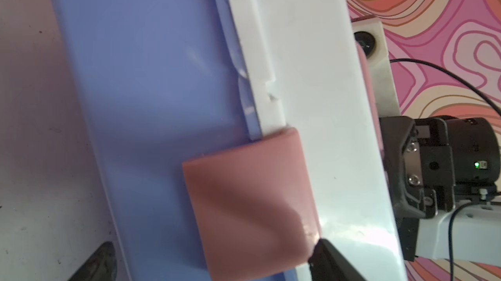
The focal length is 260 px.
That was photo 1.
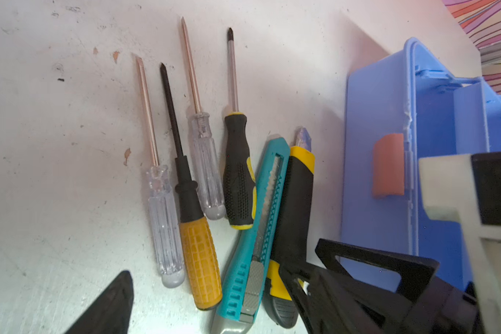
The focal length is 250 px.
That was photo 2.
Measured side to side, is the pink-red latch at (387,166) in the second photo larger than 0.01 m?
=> yes
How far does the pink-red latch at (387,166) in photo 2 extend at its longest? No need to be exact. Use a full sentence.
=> The actual length of the pink-red latch at (387,166) in photo 2 is close to 0.05 m.
